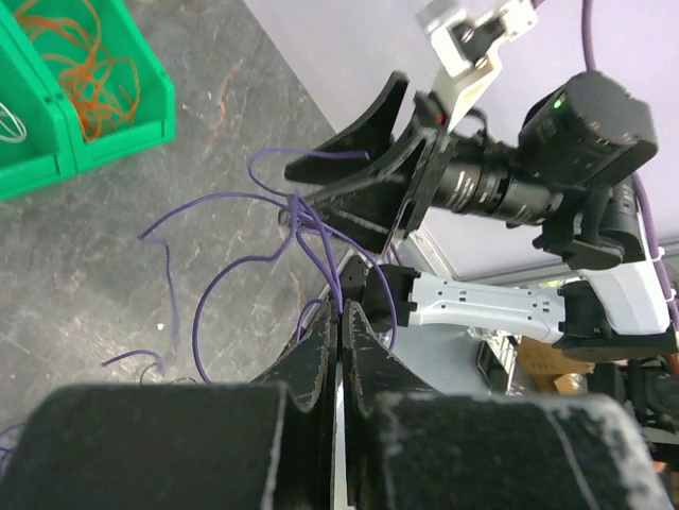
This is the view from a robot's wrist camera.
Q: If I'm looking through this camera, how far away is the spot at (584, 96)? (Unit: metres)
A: 0.248
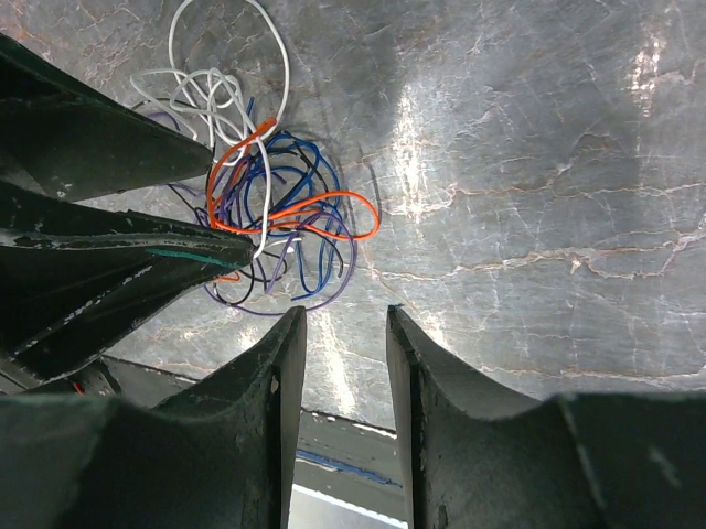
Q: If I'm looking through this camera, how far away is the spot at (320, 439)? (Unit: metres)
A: 0.364
